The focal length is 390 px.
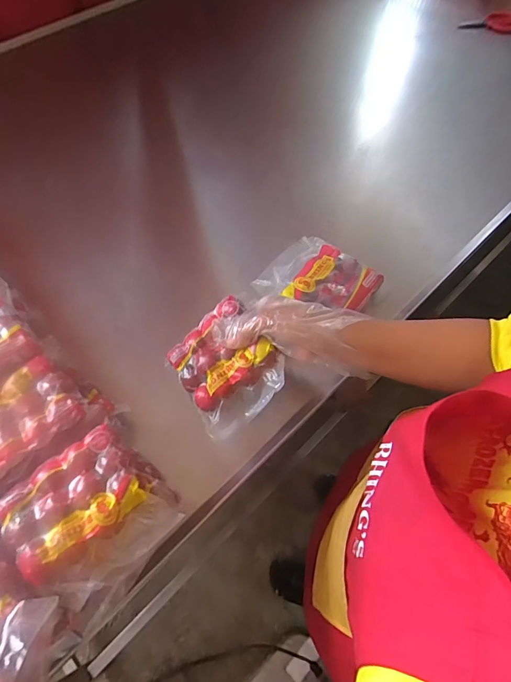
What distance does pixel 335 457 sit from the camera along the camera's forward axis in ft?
4.350

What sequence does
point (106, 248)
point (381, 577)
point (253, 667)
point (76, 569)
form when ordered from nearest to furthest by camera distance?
point (381, 577) → point (76, 569) → point (106, 248) → point (253, 667)

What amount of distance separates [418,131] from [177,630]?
5.381 ft

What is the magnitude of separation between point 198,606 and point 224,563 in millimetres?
123

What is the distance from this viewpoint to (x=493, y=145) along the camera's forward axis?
1.210m

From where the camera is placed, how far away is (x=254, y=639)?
3.406 feet

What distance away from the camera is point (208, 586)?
1097mm

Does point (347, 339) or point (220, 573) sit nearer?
point (347, 339)

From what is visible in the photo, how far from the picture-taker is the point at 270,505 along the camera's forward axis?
1.173 m

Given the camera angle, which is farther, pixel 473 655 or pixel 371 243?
pixel 371 243

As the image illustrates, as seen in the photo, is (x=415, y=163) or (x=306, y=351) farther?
(x=415, y=163)

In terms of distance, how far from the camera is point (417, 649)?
0.205 meters

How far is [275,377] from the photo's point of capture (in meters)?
0.439

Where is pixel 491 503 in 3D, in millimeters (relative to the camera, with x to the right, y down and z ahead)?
(133, 91, 222)

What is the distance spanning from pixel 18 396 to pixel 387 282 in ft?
5.152

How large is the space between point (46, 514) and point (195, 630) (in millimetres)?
925

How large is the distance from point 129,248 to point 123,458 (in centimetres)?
35.8

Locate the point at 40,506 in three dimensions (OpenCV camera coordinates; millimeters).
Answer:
(-193, 148, 353)

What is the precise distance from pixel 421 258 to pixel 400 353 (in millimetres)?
1426

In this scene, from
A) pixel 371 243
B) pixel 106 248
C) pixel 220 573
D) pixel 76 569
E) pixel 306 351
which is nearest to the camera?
pixel 76 569

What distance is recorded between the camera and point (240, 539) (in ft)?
3.775

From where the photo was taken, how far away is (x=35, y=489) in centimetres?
36.2

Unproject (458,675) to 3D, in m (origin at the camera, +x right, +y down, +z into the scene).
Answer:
(0.092, 0.152, 0.178)
